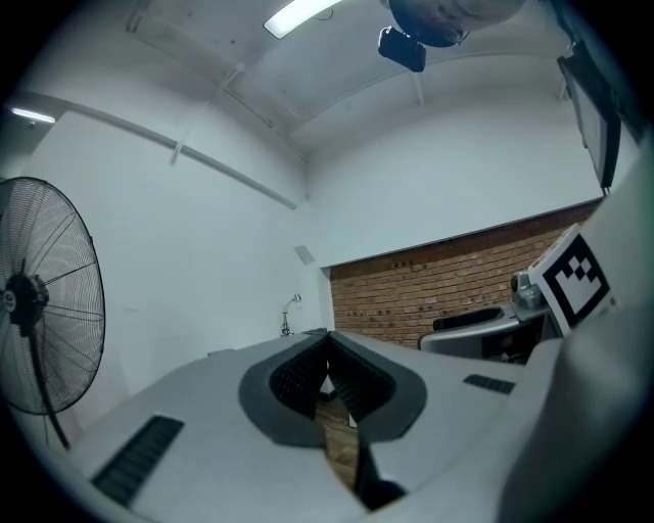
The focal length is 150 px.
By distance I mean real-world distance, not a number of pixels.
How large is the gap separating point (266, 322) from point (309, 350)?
120.5 centimetres

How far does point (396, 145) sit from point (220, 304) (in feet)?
6.92

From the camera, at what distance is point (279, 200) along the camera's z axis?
150.5cm

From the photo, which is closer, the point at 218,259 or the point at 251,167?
the point at 218,259

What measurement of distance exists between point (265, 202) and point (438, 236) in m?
1.54

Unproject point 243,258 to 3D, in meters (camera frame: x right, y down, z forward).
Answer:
(-0.626, -0.003, 1.071)

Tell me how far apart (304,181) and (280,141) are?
595 mm

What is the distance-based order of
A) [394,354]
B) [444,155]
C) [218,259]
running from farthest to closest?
[444,155] > [218,259] > [394,354]

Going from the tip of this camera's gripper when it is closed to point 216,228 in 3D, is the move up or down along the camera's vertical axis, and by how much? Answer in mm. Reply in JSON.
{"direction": "up", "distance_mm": 269}

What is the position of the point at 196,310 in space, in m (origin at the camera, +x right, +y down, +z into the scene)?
(-0.767, 0.299, 0.722)

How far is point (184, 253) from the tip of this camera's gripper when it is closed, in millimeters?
1060

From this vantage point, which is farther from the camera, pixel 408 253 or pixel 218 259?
pixel 408 253

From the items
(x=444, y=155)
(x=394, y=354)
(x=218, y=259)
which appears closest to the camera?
(x=394, y=354)

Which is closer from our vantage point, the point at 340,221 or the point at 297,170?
the point at 340,221

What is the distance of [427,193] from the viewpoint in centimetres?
113.9

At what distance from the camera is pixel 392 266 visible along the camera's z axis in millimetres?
1333

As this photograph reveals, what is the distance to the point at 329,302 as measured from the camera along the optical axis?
1591 millimetres

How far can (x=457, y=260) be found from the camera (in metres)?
1.04

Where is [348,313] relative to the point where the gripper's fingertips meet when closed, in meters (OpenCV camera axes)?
(0.208, 0.489, 1.383)

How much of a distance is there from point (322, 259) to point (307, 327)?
699mm

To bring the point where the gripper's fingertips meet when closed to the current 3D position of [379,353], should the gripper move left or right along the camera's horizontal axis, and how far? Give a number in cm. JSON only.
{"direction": "right", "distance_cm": 2.0}

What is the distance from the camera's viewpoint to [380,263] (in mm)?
1401

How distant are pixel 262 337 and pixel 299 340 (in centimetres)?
119.2

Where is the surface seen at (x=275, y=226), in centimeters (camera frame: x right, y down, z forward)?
(-49.6, -31.6, 141.1)

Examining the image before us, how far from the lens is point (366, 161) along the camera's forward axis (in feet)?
4.87

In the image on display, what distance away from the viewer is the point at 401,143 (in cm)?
130.0

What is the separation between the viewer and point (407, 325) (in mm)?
1177
